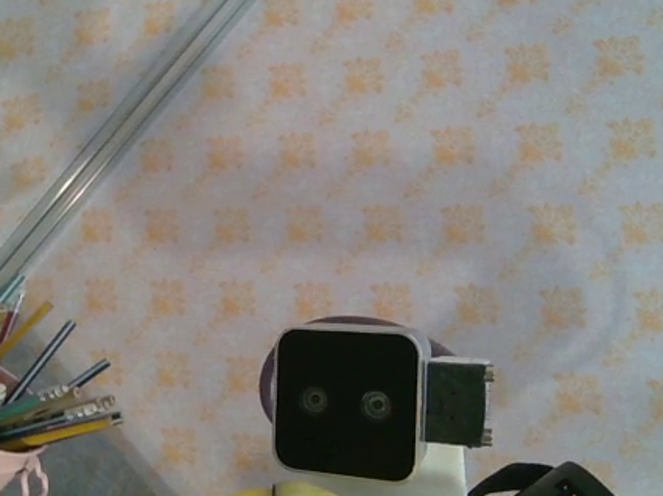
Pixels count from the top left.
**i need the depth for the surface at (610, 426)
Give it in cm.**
About 66.7 cm.

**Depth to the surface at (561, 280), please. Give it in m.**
About 0.698 m.

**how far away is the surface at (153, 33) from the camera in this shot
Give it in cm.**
About 75.3 cm.

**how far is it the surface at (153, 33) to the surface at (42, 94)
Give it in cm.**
About 15.9 cm.

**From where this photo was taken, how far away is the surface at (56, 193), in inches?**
About 31.0 in.

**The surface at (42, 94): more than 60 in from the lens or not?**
No.

